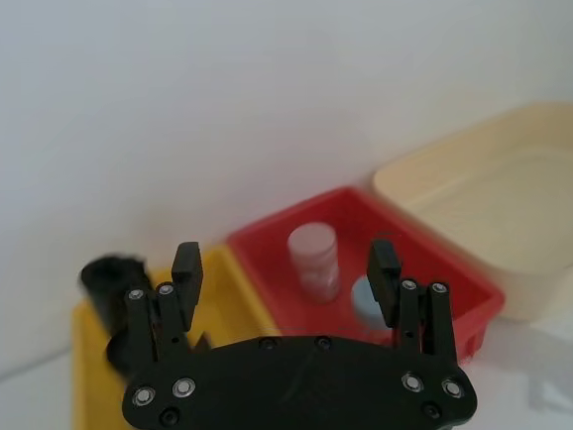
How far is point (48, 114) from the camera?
347 millimetres

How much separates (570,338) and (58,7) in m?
0.576

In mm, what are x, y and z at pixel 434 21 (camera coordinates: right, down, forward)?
(195, -255, 514)

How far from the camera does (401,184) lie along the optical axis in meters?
0.565

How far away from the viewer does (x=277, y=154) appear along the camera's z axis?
469 millimetres

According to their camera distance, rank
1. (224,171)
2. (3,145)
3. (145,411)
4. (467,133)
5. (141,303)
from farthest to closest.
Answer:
(467,133) > (224,171) > (3,145) > (141,303) > (145,411)

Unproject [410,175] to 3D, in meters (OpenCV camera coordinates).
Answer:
(0.181, -0.057, 0.572)

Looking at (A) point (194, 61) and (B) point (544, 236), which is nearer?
(A) point (194, 61)

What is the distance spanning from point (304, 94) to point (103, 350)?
1.210 ft

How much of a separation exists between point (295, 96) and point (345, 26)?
10.3 centimetres

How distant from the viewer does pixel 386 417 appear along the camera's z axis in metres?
0.098

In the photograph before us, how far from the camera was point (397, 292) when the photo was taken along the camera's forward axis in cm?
15.3

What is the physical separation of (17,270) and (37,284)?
0.023 meters

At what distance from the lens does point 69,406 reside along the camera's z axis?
39.1 cm

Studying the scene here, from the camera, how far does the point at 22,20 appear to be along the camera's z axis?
1.040ft

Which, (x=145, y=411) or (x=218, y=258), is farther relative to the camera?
(x=218, y=258)

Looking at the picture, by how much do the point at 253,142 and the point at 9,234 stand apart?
0.263m

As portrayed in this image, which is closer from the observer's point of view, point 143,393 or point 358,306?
point 143,393

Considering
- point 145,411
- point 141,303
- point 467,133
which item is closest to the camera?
point 145,411

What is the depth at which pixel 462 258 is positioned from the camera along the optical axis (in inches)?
15.51

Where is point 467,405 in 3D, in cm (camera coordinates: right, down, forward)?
(4.7, 4.9, 10.2)

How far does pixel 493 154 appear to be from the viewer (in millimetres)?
629

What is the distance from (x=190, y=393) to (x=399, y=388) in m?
0.055
